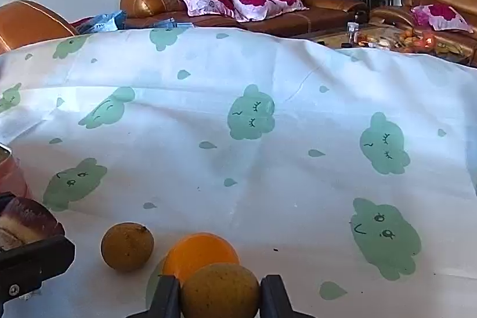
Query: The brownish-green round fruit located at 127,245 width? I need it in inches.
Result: about 1.1 inches
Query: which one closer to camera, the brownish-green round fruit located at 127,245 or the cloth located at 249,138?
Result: the brownish-green round fruit
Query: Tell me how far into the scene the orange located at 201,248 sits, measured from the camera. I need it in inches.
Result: about 6.3 inches
